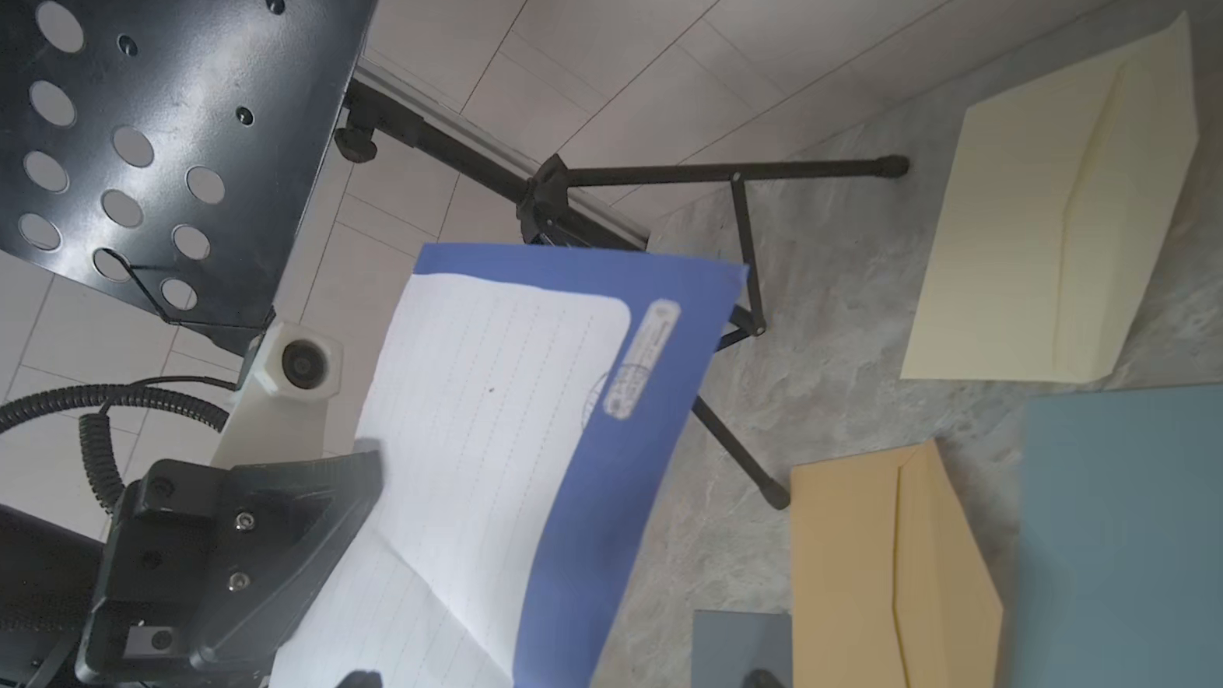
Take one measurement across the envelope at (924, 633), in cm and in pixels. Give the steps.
Real size ≈ 13.9 cm
Endpoints: (793, 636), (999, 632)
Apparent size = √((999 - 793)² + (636 - 632)²) = 206 px
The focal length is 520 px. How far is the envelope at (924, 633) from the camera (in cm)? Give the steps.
Depth = focal length · real size / apparent size = 520 · 13.9 / 206 = 35.1 cm
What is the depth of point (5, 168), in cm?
34.1
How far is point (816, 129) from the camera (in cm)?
55.3
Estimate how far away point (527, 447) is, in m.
0.14
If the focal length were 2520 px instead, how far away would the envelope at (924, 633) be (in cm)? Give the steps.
Depth = focal length · real size / apparent size = 2520 · 13.9 / 206 = 170.0 cm
